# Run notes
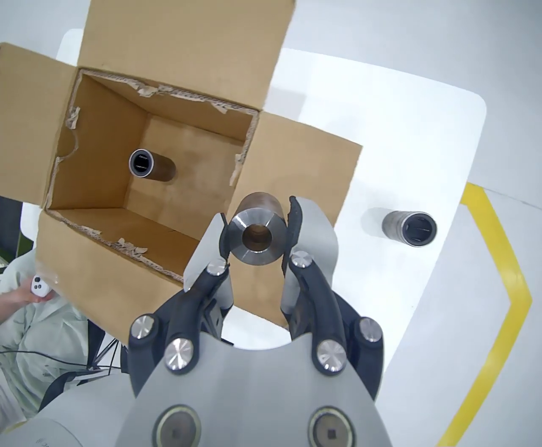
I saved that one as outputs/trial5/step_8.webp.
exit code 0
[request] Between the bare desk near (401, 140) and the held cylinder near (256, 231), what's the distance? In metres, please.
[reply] The distance separating the bare desk near (401, 140) and the held cylinder near (256, 231) is roughly 0.36 metres.
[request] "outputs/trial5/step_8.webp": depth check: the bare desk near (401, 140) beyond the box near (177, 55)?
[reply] Yes.
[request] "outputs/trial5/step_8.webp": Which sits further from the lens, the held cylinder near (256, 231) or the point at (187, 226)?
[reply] Between the point at (187, 226) and the held cylinder near (256, 231), the more distant from the lens is the point at (187, 226).
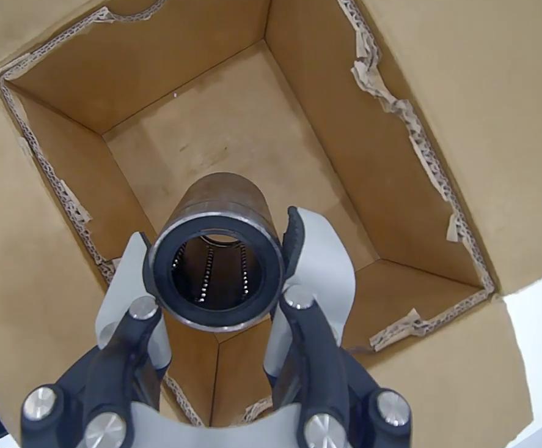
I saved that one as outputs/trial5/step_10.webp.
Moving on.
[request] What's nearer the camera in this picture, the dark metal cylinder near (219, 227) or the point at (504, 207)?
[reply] Comparing the dark metal cylinder near (219, 227) and the point at (504, 207), the smaller distance from the camera belongs to the dark metal cylinder near (219, 227).
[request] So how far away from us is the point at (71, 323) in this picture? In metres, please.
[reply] From the viewpoint of this photo, the point at (71, 323) is 0.17 metres away.
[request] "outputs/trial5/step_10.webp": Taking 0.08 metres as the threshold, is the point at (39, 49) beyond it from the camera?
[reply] Yes.
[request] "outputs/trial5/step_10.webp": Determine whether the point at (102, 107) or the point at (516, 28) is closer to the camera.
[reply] When the point at (102, 107) and the point at (516, 28) are compared by distance to the camera, the closer is the point at (516, 28).
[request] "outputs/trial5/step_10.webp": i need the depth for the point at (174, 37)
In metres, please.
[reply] The point at (174, 37) lies at roughly 0.24 metres from the camera.
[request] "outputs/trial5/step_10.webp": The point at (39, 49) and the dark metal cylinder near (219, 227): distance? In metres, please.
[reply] The 3D distance between the point at (39, 49) and the dark metal cylinder near (219, 227) comes to 0.19 metres.
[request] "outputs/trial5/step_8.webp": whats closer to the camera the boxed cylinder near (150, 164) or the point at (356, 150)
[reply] Looking at the boxed cylinder near (150, 164) and the point at (356, 150), the camera sits closer to the point at (356, 150).
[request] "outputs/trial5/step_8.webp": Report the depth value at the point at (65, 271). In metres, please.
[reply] In camera coordinates, the point at (65, 271) has a depth of 0.29 metres.
